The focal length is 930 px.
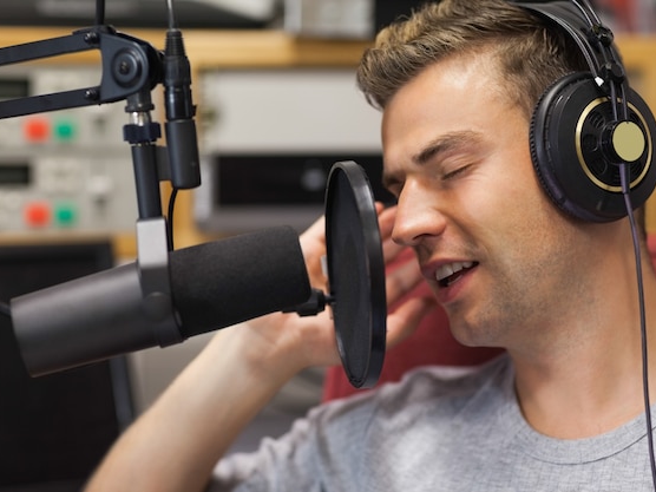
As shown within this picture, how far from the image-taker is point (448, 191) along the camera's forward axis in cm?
108

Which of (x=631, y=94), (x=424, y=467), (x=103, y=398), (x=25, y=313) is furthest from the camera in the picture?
(x=103, y=398)

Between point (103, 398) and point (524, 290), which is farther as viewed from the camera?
point (103, 398)

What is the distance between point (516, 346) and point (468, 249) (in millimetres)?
139

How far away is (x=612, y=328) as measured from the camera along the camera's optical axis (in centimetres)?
110

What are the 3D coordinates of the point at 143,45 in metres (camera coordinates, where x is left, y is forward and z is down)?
(0.14, 0.70, -0.15)

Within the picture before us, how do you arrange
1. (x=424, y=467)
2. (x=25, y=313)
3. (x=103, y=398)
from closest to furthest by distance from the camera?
(x=25, y=313)
(x=424, y=467)
(x=103, y=398)

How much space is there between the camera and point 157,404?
4.17ft

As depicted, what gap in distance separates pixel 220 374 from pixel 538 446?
43cm

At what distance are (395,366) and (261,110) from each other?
0.60 meters

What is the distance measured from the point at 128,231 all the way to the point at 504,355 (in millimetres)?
793

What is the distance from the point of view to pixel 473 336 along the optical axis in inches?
43.1

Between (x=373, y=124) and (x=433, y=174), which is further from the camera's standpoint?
(x=373, y=124)

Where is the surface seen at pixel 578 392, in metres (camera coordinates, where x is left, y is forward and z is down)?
(-0.30, 1.11, 0.18)

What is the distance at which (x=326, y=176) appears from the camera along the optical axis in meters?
1.78

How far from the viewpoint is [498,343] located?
43.4 inches

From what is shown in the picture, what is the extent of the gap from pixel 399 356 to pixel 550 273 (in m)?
0.41

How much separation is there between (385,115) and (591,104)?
28cm

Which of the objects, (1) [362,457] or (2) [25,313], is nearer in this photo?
(2) [25,313]

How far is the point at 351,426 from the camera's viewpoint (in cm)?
128

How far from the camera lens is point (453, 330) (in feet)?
3.66

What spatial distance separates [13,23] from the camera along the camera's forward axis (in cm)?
177

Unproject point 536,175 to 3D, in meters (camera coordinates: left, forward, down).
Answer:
(-0.23, 1.03, -0.08)
